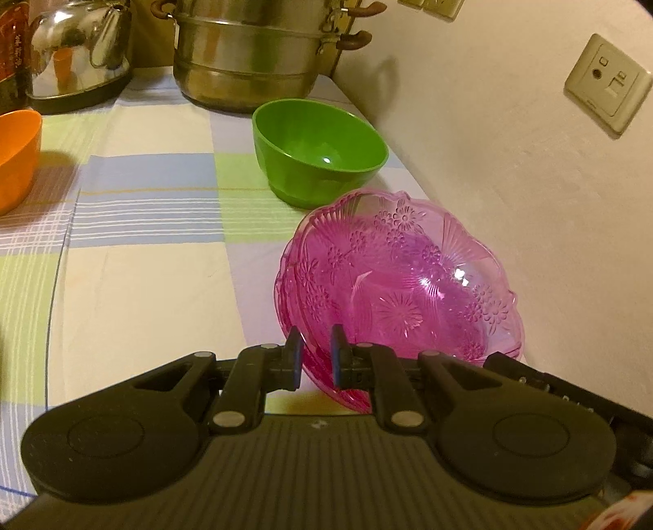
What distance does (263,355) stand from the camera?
3.72 inches

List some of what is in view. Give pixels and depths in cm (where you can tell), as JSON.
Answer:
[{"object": "orange bowl", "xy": [16, 155]}, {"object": "desk", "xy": [143, 265], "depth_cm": 23.8}, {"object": "pink bowls", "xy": [400, 277], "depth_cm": 23.9}, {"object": "wall", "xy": [489, 142], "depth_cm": 32.6}, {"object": "kettle", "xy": [77, 49]}, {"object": "steel steamer pot", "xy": [244, 53], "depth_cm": 35.2}]

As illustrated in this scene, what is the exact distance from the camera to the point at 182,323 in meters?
0.219

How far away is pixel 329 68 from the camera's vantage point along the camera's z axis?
2.141ft

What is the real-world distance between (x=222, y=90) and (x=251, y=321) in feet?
1.146

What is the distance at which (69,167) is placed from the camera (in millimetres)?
277

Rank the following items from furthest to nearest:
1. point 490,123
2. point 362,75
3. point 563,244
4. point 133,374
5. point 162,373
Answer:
point 362,75 > point 490,123 > point 563,244 > point 133,374 > point 162,373

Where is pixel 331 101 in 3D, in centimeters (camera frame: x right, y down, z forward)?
(2.7, -31.5, 56.1)

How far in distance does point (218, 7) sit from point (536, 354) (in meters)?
0.604

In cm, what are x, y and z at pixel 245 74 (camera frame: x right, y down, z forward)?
(-10.6, -26.6, 37.9)

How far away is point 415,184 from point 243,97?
294 mm

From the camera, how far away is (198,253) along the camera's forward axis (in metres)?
0.263

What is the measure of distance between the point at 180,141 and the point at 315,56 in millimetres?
245

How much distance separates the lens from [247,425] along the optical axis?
57mm

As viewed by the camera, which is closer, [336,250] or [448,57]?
[336,250]

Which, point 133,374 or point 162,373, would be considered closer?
point 162,373

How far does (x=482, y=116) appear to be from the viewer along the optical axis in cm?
32.9

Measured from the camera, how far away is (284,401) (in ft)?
0.656
